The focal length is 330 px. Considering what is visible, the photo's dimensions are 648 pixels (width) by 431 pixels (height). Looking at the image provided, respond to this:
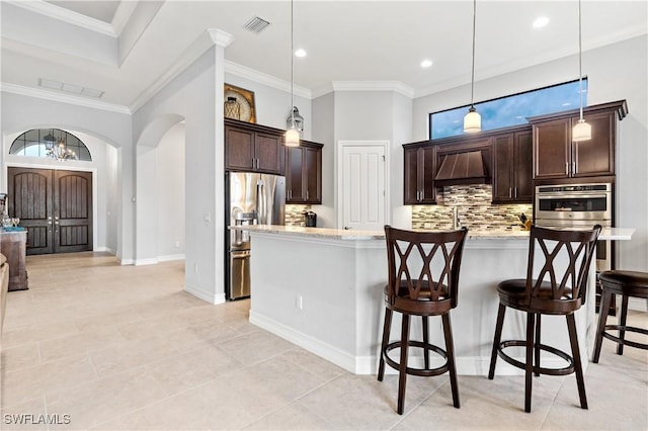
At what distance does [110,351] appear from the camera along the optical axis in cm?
274

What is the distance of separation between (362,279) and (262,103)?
3982mm

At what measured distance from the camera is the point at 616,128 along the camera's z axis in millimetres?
3715

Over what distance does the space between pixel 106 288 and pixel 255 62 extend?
3974 mm

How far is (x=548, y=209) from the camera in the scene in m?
4.07

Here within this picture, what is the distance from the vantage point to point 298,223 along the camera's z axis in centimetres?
596

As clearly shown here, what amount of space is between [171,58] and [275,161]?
6.58ft

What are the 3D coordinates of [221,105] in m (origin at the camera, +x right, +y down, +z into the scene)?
(-1.27, -1.36, 4.12)

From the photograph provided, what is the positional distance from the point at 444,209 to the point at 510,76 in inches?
85.9

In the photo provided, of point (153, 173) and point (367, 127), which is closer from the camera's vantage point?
point (367, 127)

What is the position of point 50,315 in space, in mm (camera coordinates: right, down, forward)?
(-3022, 1101, 3670)

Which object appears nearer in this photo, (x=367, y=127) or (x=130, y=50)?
(x=130, y=50)

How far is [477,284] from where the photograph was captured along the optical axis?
2.37 m

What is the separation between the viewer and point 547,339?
7.75ft

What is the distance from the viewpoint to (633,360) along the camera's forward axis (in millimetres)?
2588

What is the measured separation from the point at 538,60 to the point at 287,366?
5070 millimetres

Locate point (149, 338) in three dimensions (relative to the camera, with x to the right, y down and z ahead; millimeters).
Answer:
(-1588, 1118, 3023)

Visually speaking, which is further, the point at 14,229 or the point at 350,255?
the point at 14,229

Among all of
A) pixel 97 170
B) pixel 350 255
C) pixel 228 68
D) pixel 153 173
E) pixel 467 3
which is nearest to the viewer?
pixel 350 255

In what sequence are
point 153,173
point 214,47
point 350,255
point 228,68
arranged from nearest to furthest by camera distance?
point 350,255 → point 214,47 → point 228,68 → point 153,173

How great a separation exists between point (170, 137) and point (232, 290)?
16.3 ft

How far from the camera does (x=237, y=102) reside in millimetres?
4992

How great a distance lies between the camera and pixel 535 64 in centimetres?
465
